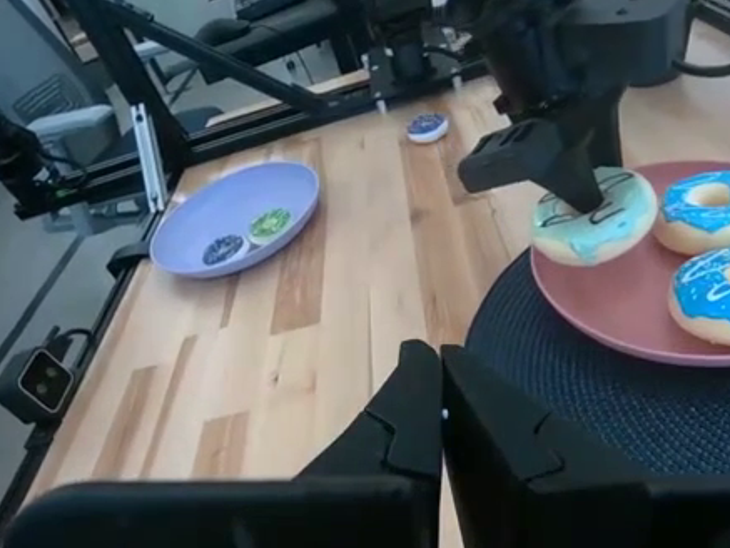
Prompt: What distance is there between the point at 638,456 and the point at 592,248? Use inches. Tell me briefly.
Response: A string stretched from the point at 638,456 to the point at 592,248 would measure 4.8 in.

Prompt: farther from camera: the point at 592,248 than the point at 638,456? Answer yes or no.
Response: Yes.

Prompt: The point at 89,124: more than 24 in from the lens or not? Answer yes or no.
Response: Yes.

Prompt: How far back from the lens is the point at 669,24? Use inches. Tell me briefly.
Response: The point at 669,24 appears at a camera distance of 10.3 in.

